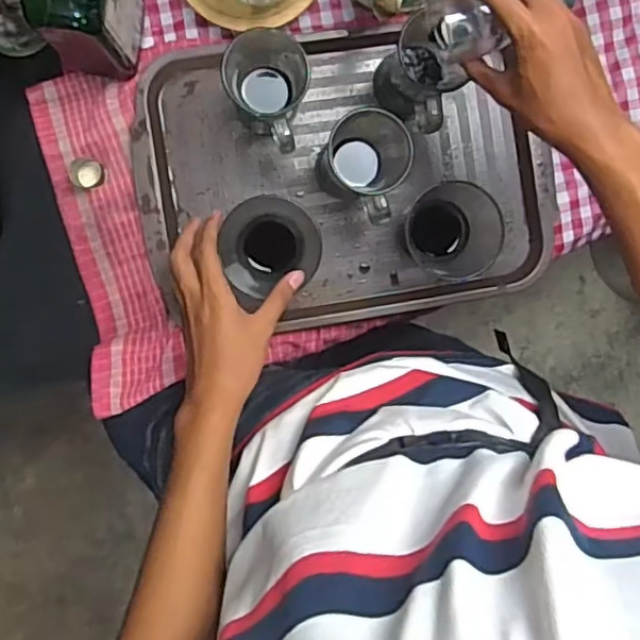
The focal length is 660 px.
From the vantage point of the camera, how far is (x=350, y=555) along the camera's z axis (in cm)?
32.4

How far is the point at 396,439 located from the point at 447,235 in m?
0.299

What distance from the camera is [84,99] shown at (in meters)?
0.668

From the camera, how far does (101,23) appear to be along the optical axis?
51.9 cm

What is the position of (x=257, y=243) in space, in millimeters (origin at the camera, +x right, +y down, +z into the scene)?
(-63, -87, 688)

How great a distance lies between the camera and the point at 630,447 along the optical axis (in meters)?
0.563

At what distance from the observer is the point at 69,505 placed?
1.494 meters

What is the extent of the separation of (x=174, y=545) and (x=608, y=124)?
1.313 ft

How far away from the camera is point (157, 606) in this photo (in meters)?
0.436

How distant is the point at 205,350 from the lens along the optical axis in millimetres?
529

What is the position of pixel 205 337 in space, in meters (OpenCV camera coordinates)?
(-0.089, 0.008, 0.531)

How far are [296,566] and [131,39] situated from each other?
513mm

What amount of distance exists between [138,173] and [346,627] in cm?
51.6

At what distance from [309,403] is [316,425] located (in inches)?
1.12

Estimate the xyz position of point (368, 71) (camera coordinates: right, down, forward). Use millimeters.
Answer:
(54, -277, 682)

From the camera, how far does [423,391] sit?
0.518 meters

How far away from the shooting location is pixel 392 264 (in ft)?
2.316
